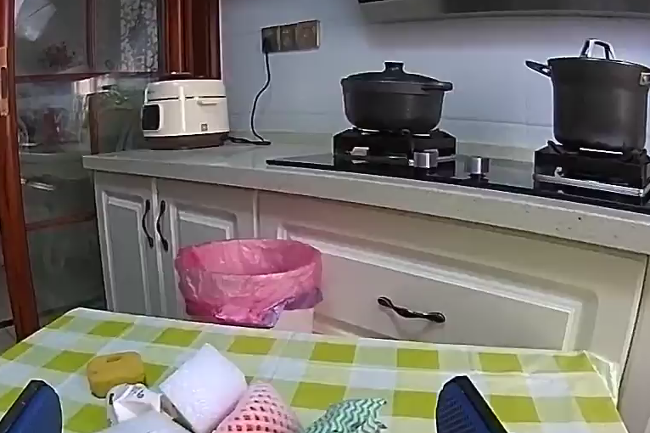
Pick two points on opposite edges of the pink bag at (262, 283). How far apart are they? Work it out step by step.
Real size ~ 23.0 cm
Opposite edges: (179, 283), (321, 283)
Size in the image = 321 - 179 = 142 px
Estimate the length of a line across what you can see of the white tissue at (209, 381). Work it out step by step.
Real size ~ 7.1 cm
Opposite edges: (177, 416), (230, 361)
Size in the image = sqrt((230 - 177)**2 + (416 - 361)**2) = 76 px
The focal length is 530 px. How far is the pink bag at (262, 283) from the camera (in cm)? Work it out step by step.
Distance = focal length * real size / size in the image = 530 * 23.0 / 142 = 85.8 cm
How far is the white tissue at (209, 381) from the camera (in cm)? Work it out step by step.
Distance = focal length * real size / size in the image = 530 * 7.1 / 76 = 49.5 cm
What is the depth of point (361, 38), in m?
1.450
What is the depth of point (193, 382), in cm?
46.9
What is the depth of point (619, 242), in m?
0.542
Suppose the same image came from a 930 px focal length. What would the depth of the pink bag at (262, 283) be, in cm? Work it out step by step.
Distance = focal length * real size / size in the image = 930 * 23.0 / 142 = 150.6 cm
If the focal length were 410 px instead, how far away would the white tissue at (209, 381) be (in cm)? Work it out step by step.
Distance = focal length * real size / size in the image = 410 * 7.1 / 76 = 38.3 cm
